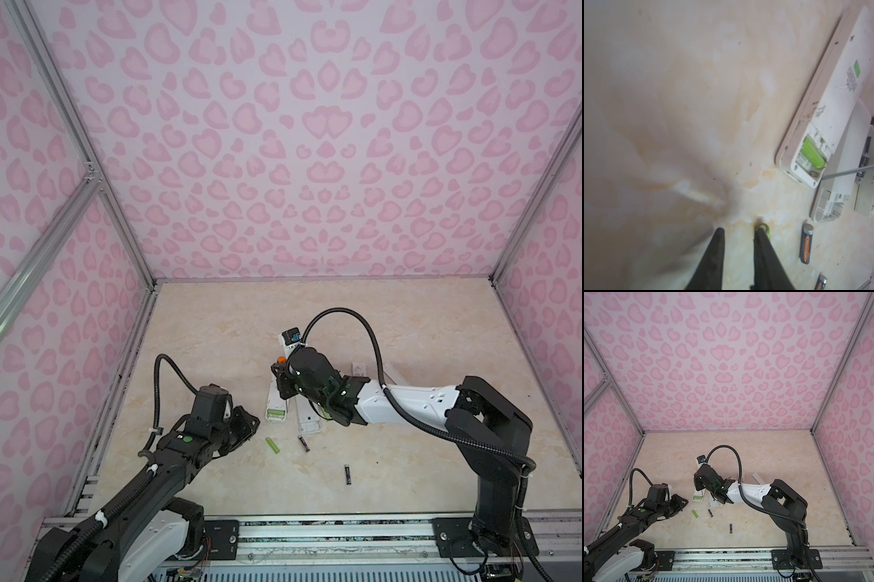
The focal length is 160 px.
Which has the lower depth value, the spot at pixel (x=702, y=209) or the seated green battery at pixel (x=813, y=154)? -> Closer: the spot at pixel (x=702, y=209)
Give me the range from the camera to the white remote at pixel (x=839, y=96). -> It's about 0.123 m away.
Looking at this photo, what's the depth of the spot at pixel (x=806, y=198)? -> It's 0.160 m away.
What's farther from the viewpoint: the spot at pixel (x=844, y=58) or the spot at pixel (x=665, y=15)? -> Farther: the spot at pixel (x=844, y=58)
